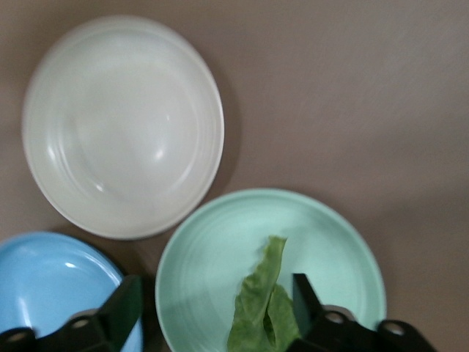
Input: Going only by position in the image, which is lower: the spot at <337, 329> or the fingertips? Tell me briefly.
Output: In the image, the spot at <337, 329> appears lower than the fingertips.
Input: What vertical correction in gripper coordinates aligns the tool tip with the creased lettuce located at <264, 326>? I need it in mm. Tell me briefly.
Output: Move 79mm down.
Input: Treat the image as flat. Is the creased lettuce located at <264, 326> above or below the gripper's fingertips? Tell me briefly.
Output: In the image, the creased lettuce located at <264, 326> is below the gripper's fingertips.
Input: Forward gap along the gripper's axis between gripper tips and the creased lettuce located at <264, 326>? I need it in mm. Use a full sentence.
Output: Along the tool axis, the creased lettuce located at <264, 326> sits beyond the tool tip by 72mm.
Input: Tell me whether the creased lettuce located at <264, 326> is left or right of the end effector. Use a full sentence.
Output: The creased lettuce located at <264, 326> lies to the gripper's right.
